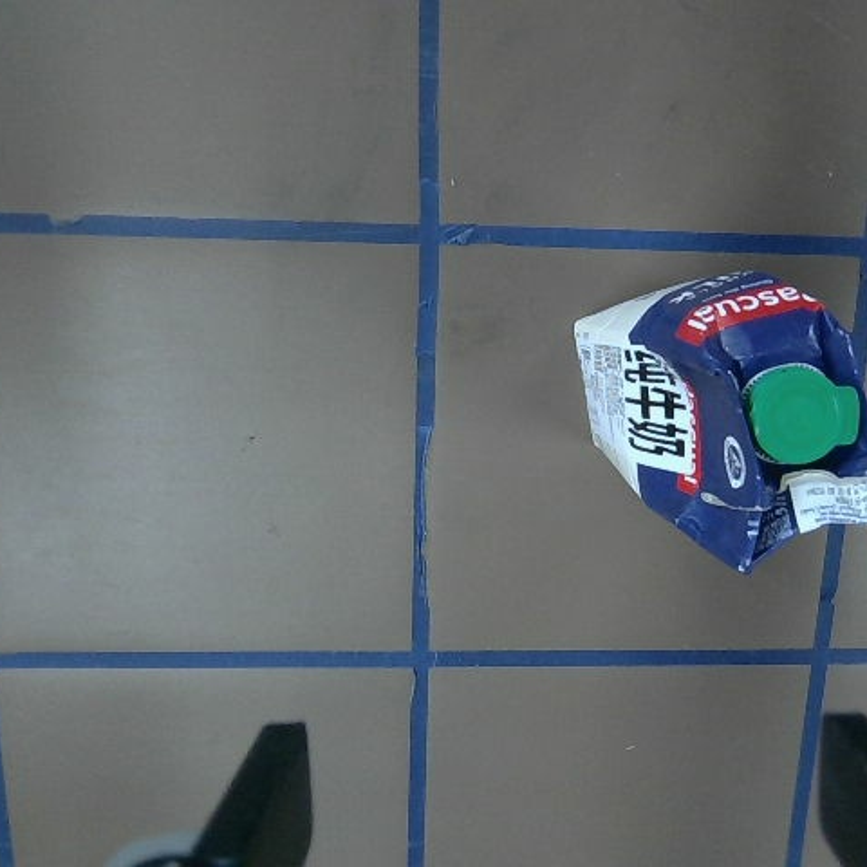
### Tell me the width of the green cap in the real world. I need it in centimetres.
Something like 3.5 centimeters.

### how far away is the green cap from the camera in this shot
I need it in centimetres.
Somewhere near 26.5 centimeters.

